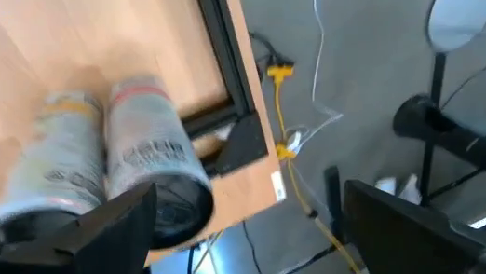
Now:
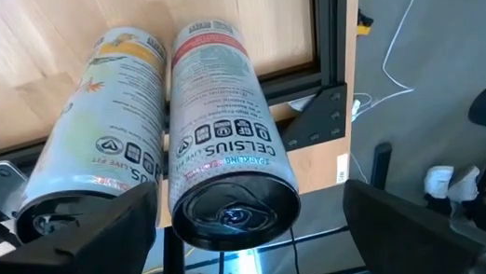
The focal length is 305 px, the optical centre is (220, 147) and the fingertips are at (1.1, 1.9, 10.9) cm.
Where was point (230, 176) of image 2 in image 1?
[152, 180]
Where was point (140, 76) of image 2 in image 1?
[80, 126]
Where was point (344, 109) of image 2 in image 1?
[262, 132]
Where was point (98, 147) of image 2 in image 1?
[48, 178]
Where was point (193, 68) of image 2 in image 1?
[122, 112]
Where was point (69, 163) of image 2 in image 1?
[25, 192]
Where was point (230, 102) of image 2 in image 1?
[151, 131]
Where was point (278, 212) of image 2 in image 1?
[200, 209]
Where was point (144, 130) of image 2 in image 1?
[86, 164]
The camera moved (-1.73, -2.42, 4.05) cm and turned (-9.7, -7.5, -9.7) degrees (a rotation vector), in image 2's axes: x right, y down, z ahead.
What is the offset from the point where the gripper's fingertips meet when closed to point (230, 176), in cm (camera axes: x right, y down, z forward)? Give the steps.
In image 1: (152, 180)
Lens distortion: small
With the camera's turn undone = (152, 180) rotated by (9.7, 7.5, 9.7) degrees = (193, 120)
Disparity in y = 120 - 176 = -56 px
Pixels from centre = 120 - 147 = -27 px
Depth = (focal length * move down - pixels from centre * move ahead) / disparity = (305 * (-2.42) - (-27) * 4.05) / (-56) = (-738.1 - (-109.35)) / (-56) = -628.75 / (-56) = 11.2 cm
Right of the camera = (x - centre x) * depth / focal length = (230 - 220) * 11.2 / 305 = 0.4 cm
Down from the camera = (y - centre y) * depth / focal length = (176 - 147) * 11.2 / 305 = 1.1 cm
Offset = (right, down, depth) - fingertips = (0.4, 1.1, 11.2) - (1.1, 1.9, 10.9) = (-0.7, -0.8, 0.3) cm
Would closing now pinch that exact spot? maybe
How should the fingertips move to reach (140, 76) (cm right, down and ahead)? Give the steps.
In image 1: (80, 126)
Lens distortion: small
With the camera's turn undone = (80, 126) rotated by (9.7, 7.5, 9.7) degrees = (132, 56)
Disparity in y = 56 - 76 = -20 px
Pixels from centre = 56 - 147 = -91 px
Depth = (focal length * move down - pixels from centre * move ahead) / disparity = (305 * (-2.42) - (-91) * 4.05) / (-20) = (-738.1 - (-368.55)) / (-20) = -369.55 / (-20) = 18.5 cm
Right of the camera = (x - centre x) * depth / focal length = (140 - 220) * 18.5 / 305 = -4.9 cm
Down from the camera = (y - centre y) * depth / focal length = (76 - 147) * 18.5 / 305 = -4.3 cm
Offset = (right, down, depth) - fingertips = (-4.9, -4.3, 18.5) - (1.1, 1.9, 10.9) = (-6.0, -6.2, 7.6) cm
Would closing now pinch that exact spot? no
